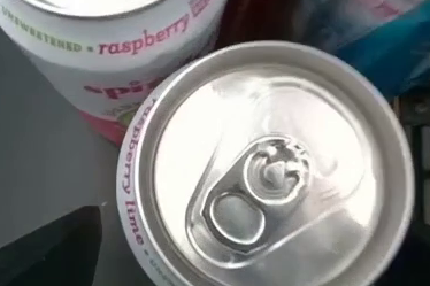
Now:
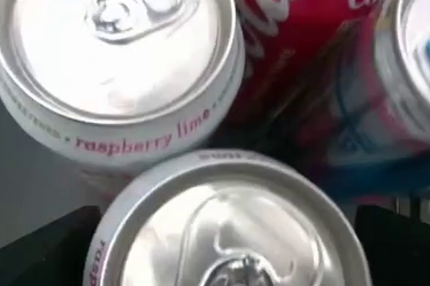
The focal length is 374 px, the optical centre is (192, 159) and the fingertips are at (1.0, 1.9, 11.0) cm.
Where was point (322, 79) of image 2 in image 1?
out of view
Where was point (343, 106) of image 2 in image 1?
out of view
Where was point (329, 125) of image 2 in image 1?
[309, 26]
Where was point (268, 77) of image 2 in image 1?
out of view
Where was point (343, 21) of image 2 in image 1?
out of view
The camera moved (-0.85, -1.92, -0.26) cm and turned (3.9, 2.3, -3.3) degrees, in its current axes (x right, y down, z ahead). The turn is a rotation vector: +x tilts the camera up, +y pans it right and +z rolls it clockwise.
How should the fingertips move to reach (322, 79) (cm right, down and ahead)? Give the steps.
Same point in image 1: out of view, so can't triangulate
Depth by eye ≈ 11.2 cm
Right of the camera = (x − centre x) × depth ÷ focal length = (322 − 192) × 11.2 ÷ 374 = 3.9 cm
Down from the camera = (y − centre y) × depth ÷ focal length = (79 − 159) × 11.2 ÷ 374 = -2.4 cm
Offset = (right, down, depth) − fingertips = (3.9, -2.4, 11.2) − (1.0, 1.9, 11.0) = (2.9, -4.3, 0.2) cm
Between the fingers? no
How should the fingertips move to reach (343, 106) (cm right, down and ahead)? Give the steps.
Same point in image 1: out of view, so can't triangulate
Depth by eye ≈ 9.8 cm
Right of the camera = (x − centre x) × depth ÷ focal length = (343 − 192) × 9.8 ÷ 374 = 4.0 cm
Down from the camera = (y − centre y) × depth ÷ focal length = (106 − 159) × 9.8 ÷ 374 = -1.4 cm
Offset = (right, down, depth) − fingertips = (4.0, -1.4, 9.8) − (1.0, 1.9, 11.0) = (3.0, -3.3, -1.2) cm
Between the fingers? no
